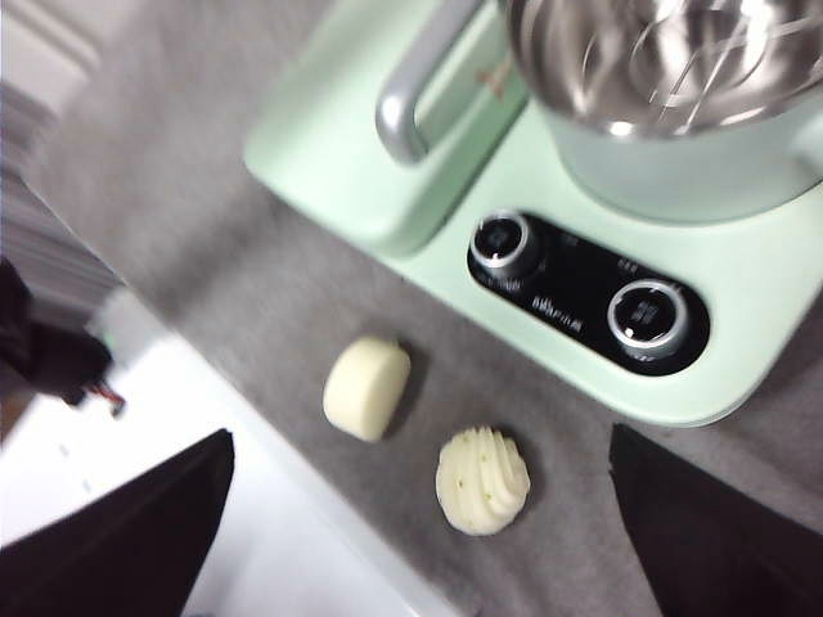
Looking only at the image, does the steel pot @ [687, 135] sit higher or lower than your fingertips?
higher
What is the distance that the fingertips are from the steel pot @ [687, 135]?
161 mm
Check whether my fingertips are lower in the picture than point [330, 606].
no
